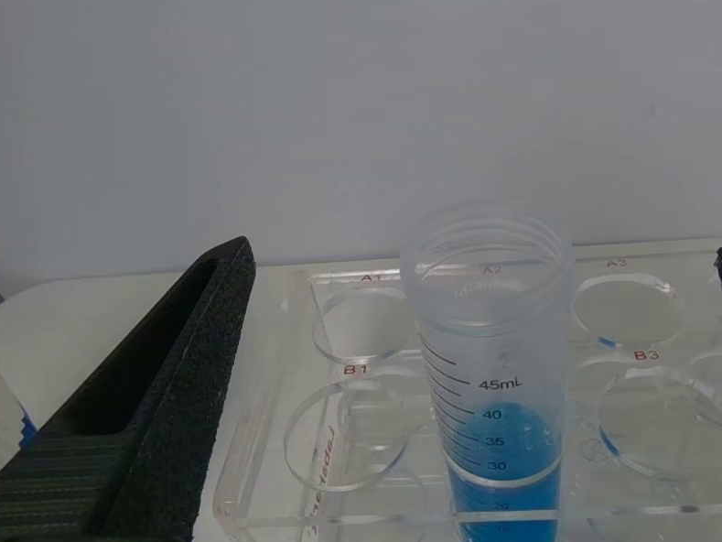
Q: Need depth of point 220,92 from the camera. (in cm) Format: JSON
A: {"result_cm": 26.7}
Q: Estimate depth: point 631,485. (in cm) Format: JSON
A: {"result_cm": 18.6}
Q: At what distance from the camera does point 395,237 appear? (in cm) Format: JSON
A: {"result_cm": 30.4}
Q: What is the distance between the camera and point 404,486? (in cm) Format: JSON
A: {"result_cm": 21.1}
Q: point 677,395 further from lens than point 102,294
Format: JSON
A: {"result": false}
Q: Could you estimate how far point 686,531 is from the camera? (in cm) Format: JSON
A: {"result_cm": 17.5}
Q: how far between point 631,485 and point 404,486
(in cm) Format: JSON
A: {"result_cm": 7.8}
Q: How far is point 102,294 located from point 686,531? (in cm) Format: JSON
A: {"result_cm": 30.5}
